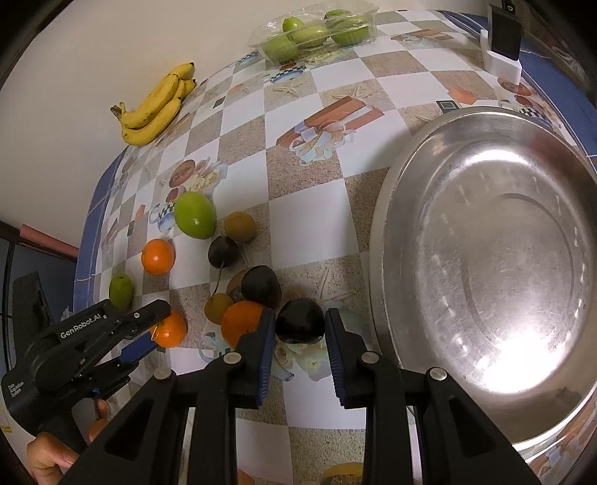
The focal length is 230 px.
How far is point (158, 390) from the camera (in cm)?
5.5
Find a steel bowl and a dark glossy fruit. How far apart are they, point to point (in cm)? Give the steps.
Steel bowl: at (481, 248), depth: about 11.4 cm
Dark glossy fruit: at (299, 322), depth: about 11.8 cm
Gap across the image: about 12.6 cm
Depth gap = 11.8 - 11.4 = 0.4 cm
Straight-line distance = sqrt(gap across the image^2 + depth gap^2) = sqrt(12.6^2 + 0.4^2) = 12.6 cm
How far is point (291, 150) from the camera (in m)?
0.193
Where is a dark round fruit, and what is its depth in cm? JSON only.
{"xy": [222, 253], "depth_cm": 17.3}
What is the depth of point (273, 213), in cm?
18.4
